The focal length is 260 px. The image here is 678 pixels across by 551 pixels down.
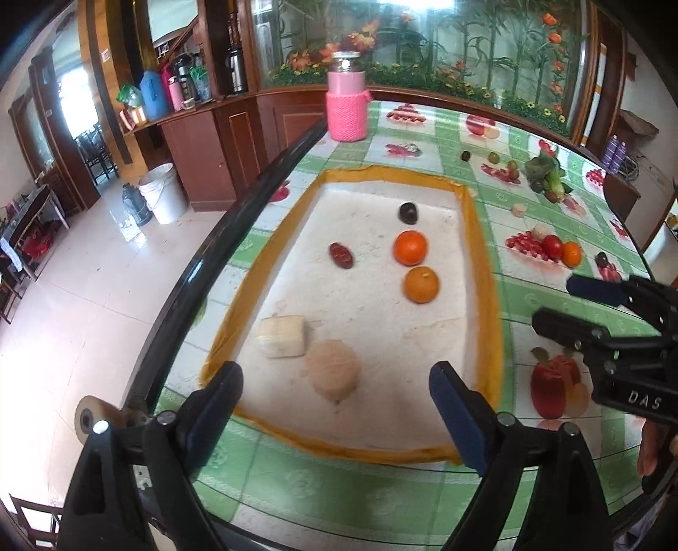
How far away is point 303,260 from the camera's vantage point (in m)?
0.258

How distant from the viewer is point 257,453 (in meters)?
0.155

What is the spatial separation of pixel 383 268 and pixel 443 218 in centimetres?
12.0

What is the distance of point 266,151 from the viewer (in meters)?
1.336

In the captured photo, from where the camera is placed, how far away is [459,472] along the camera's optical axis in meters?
0.138

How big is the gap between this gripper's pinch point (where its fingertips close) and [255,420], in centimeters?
6.5

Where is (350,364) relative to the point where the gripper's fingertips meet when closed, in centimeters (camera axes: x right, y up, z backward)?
(1.0, -1.2, -3.4)

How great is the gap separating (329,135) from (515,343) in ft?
1.604

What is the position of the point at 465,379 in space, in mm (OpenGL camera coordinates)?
(100, -68, -175)

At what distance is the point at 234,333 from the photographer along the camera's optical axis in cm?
18.9

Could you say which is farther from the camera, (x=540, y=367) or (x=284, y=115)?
(x=284, y=115)

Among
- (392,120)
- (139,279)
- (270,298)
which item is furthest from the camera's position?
(139,279)

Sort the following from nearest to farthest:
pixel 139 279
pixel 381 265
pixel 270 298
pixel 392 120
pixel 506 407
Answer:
pixel 506 407 → pixel 270 298 → pixel 381 265 → pixel 392 120 → pixel 139 279

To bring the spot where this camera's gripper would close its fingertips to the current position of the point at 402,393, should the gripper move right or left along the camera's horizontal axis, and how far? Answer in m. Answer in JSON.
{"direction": "right", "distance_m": 0.050}

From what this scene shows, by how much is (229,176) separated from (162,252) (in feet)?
2.103

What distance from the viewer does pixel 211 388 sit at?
82 millimetres

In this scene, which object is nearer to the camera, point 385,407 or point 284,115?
point 385,407

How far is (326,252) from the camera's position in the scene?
10.33 inches

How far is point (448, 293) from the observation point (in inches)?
8.96

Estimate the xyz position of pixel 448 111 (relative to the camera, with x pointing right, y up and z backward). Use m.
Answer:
(0.270, 0.428, -0.465)

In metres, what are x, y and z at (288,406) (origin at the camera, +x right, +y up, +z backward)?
(-0.034, -0.083, -0.173)

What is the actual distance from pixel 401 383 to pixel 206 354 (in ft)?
0.532

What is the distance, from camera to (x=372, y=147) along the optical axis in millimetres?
426

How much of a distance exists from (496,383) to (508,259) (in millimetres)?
189

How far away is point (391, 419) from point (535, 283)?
0.740 ft

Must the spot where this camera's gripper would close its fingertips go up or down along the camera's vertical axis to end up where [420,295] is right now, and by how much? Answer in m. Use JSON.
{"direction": "up", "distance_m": 0.032}

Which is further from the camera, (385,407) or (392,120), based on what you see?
(392,120)
